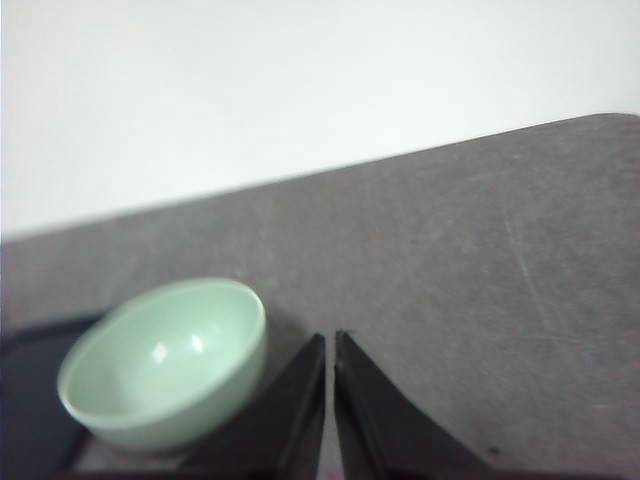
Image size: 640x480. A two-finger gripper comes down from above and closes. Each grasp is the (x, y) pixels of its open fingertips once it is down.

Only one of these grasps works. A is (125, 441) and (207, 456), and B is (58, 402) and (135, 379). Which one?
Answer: B

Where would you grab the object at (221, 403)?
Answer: [[52, 455], [132, 396]]

